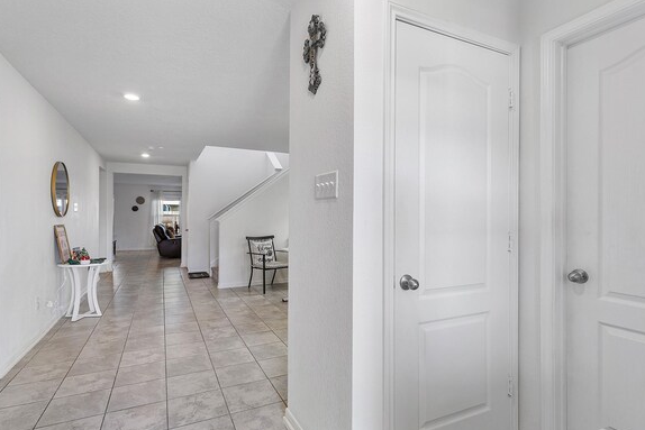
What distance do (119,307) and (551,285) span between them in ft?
15.4

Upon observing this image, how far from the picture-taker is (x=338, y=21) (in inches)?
56.3

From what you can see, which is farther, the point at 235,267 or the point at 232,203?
the point at 232,203

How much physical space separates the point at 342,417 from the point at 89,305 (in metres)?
4.17

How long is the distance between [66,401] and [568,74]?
10.9 ft

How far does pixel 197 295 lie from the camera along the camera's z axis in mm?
5112

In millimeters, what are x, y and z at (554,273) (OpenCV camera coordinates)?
(1071, 270, 1614)

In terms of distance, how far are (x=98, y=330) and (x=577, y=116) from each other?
4.26m

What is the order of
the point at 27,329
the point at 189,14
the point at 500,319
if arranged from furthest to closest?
1. the point at 27,329
2. the point at 189,14
3. the point at 500,319

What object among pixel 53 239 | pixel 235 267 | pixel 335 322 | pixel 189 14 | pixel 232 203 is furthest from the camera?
pixel 232 203

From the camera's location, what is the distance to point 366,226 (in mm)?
1336

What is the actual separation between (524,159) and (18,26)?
10.0ft

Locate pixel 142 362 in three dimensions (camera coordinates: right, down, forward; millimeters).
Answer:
(-1446, 1180, 2750)

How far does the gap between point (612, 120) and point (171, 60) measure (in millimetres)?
2723

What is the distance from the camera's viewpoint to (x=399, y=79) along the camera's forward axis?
4.66 ft

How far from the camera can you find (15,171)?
9.05 ft

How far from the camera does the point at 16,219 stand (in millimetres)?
2787

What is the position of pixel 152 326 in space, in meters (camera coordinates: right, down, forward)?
(-1.82, 1.19, 3.66)

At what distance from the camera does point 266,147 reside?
239 inches

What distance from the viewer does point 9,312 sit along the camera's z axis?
8.66ft

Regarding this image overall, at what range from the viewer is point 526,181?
67.9 inches

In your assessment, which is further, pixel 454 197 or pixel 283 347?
pixel 283 347

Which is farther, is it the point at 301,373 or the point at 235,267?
the point at 235,267
